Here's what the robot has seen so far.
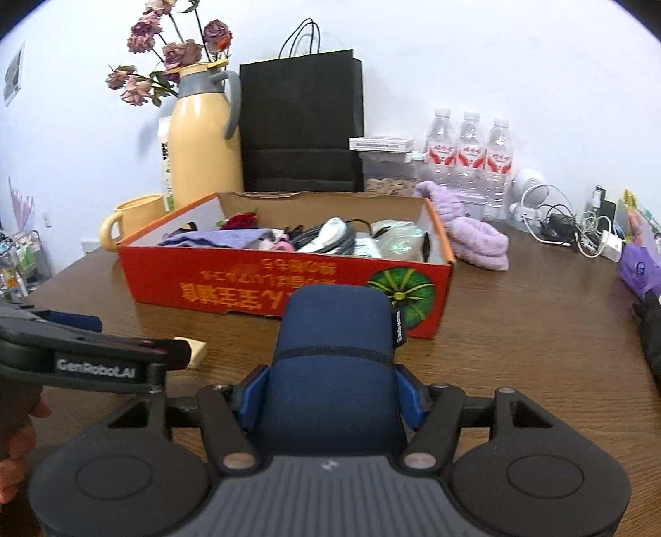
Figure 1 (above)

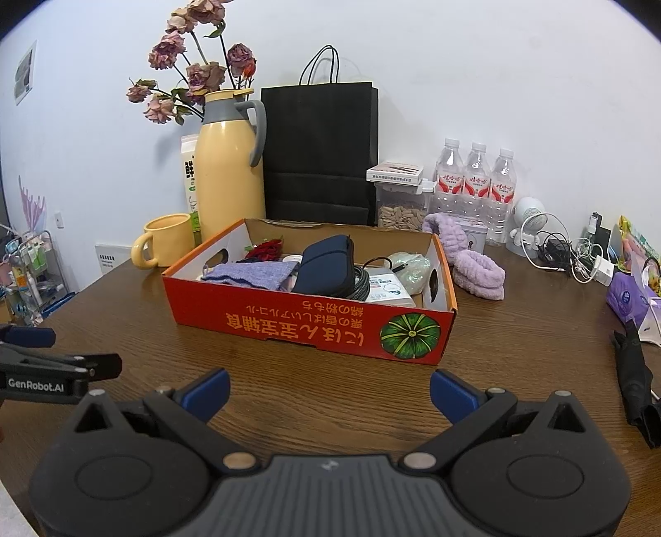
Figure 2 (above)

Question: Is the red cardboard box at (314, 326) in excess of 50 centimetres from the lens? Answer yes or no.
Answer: No

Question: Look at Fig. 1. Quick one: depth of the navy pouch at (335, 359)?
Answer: Approximately 11.8 centimetres

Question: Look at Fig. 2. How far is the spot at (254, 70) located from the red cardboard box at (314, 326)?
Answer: Approximately 47.6 centimetres

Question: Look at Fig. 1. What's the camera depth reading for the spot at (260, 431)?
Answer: Approximately 10.2 centimetres

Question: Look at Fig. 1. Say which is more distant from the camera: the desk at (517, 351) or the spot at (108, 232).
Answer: The spot at (108, 232)

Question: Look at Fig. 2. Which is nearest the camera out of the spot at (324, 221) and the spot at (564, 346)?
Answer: The spot at (564, 346)

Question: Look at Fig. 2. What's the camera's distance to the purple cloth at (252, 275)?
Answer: Approximately 34.2 centimetres

